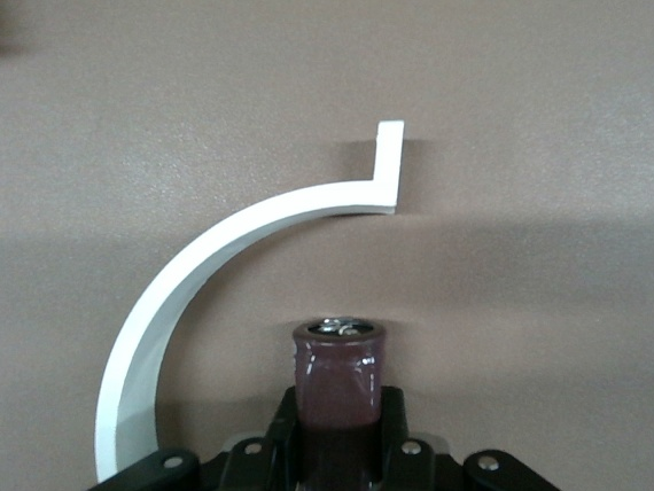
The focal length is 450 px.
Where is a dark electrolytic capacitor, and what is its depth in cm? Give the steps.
Position in the image: (340, 351)
Edges: (301, 425), (378, 425)
Span in the image = 378 − 301 = 77 px
True span ≈ 2.3 cm
Depth = focal length × true span / span in the image = 450 × 2.3 / 77 = 13.4 cm
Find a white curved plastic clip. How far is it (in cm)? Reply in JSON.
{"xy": [126, 439], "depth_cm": 14.0}
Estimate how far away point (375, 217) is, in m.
0.15
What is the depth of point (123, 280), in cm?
15.5
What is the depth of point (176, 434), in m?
0.16
